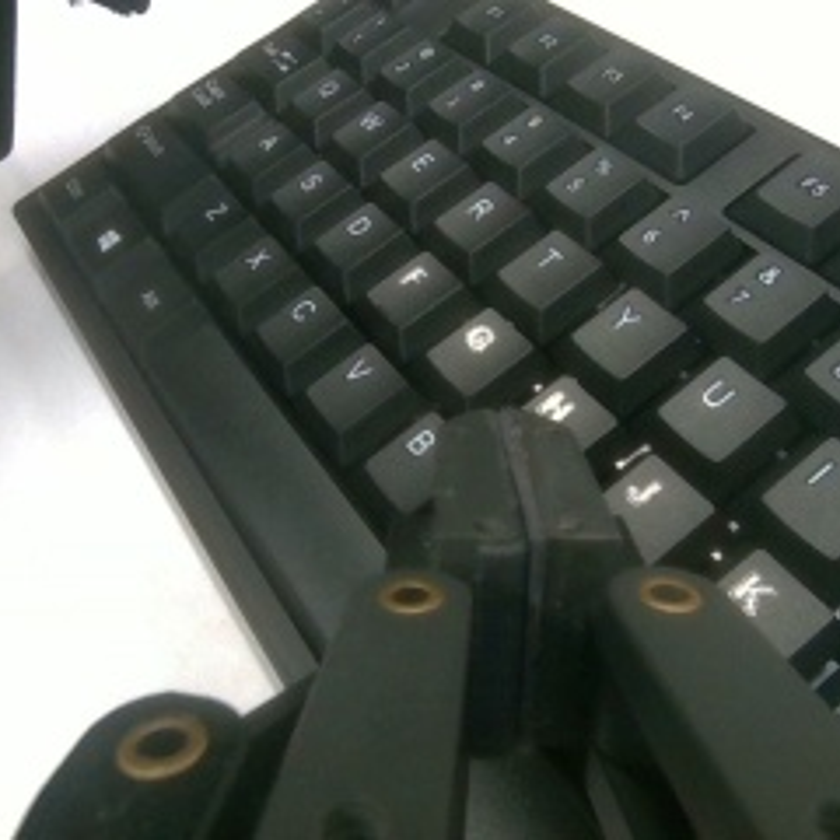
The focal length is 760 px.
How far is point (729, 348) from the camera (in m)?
0.117
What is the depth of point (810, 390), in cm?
10.9
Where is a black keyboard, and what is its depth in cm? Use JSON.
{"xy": [449, 215], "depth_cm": 14.1}
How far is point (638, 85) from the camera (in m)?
0.146
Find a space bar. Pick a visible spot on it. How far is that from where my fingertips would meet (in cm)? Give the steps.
Where the fingertips would meet: pixel (489, 478), depth ≈ 11.2 cm
Space bar: pixel (313, 547), depth ≈ 11.6 cm
Forward = object depth - fingertip depth = 11.6 - 11.2 = 0.4 cm
Right of the fingertips ≈ -2.7 cm
Down from the fingertips ≈ 1.1 cm
Total distance = sqrt(forward^2 + right^2 + down^2) = sqrt(0.4^2 + (-2.7)^2 + 1.1^2) = 2.9 cm
